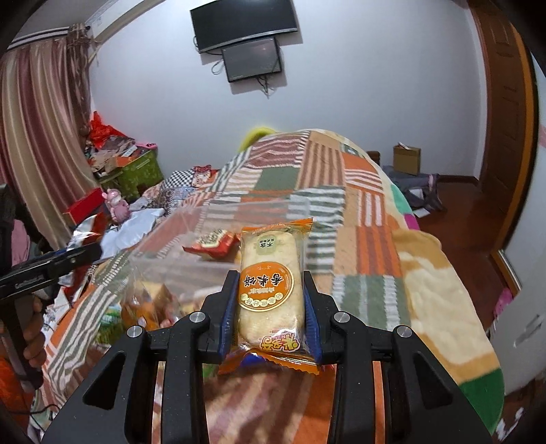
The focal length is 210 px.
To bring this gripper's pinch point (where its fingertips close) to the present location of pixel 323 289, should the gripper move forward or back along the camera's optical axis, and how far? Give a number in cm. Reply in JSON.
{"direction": "forward", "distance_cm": 12.9}

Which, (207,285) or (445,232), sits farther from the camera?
(445,232)

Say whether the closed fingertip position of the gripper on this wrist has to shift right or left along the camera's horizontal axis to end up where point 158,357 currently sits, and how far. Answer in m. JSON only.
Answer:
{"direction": "left", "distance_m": 0.043}

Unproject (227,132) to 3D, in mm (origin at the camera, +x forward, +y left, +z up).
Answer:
(1540, 313, 750)

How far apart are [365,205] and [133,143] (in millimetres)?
2043

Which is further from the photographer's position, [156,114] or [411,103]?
[156,114]

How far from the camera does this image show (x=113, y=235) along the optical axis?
77.4cm

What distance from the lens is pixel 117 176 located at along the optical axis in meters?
1.331

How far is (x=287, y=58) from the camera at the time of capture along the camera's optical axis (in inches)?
44.38

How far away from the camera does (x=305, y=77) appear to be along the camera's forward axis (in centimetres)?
120.1

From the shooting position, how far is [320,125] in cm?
141.3

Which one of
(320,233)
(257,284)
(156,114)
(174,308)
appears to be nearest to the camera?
(257,284)

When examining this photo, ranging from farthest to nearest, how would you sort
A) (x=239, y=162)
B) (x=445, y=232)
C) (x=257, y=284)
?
(x=445, y=232) → (x=239, y=162) → (x=257, y=284)

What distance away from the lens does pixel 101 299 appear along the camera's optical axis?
29.1cm

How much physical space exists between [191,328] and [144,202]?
1.228m

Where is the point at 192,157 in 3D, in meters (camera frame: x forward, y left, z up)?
(1.705, 0.655, 0.608)

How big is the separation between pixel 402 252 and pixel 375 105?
4.809 feet

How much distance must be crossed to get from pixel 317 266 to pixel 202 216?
314 mm

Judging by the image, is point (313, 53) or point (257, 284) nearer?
point (257, 284)

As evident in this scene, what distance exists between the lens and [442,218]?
1104 mm

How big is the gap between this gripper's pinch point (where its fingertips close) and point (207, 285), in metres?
0.140

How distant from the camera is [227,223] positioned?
18.17 inches

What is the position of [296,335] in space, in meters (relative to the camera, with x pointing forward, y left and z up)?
(0.084, -0.013, -0.048)

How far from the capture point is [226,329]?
0.074 metres

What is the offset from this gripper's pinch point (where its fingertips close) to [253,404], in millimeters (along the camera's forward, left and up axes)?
(11, 13, -124)

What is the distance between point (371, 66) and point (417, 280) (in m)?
1.569

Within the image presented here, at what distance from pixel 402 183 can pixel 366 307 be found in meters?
1.331
